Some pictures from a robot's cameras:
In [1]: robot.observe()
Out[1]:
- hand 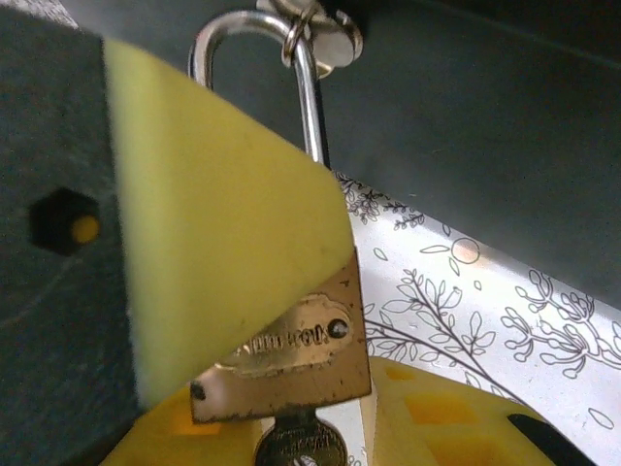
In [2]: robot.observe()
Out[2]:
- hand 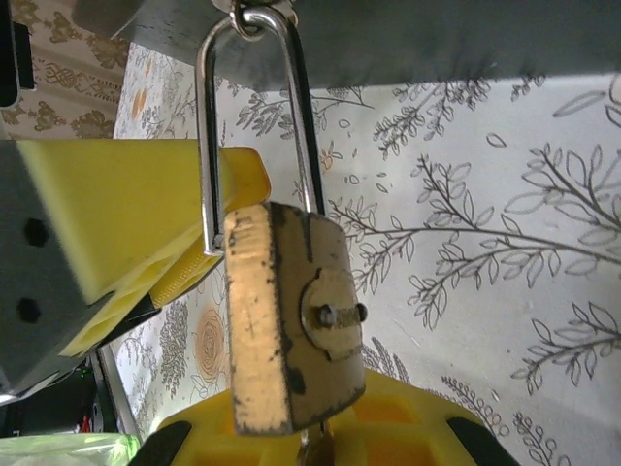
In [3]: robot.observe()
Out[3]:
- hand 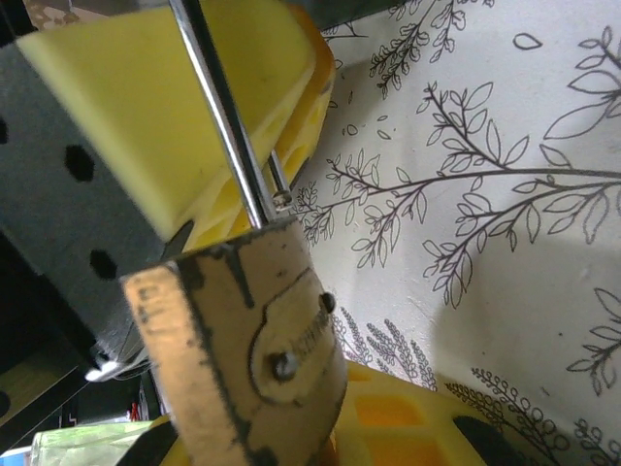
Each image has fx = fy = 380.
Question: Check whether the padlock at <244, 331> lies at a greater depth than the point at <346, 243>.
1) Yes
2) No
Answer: 2

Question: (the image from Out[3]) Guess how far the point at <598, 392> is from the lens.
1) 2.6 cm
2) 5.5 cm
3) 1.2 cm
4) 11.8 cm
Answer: 2

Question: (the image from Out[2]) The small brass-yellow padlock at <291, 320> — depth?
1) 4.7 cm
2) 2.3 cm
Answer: 1

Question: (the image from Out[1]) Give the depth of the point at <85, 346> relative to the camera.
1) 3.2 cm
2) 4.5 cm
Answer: 1

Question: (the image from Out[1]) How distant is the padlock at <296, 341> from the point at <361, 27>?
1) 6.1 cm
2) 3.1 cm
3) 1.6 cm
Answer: 1

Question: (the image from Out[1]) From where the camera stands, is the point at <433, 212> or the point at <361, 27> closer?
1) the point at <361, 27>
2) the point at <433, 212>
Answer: 1

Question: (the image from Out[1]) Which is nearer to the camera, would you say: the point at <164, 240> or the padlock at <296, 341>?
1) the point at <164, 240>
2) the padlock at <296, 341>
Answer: 1

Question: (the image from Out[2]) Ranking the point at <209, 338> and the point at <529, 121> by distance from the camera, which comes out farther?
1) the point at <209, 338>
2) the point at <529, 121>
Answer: 1

